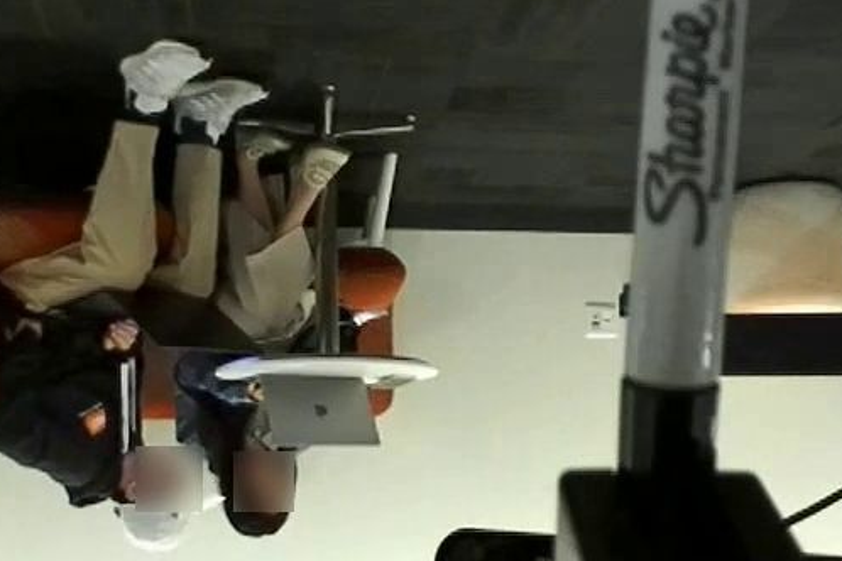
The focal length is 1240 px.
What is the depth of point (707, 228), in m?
0.15
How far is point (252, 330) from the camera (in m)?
3.61
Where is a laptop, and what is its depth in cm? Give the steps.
Location: (320, 416)
Edges: (264, 411), (371, 411)
Span in the image = 371 - 264 = 107 px
Actual span ≈ 32.4 cm
Distance = focal length × actual span / span in the image = 1240 × 32.4 / 107 = 375.5 cm
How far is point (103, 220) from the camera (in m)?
3.25
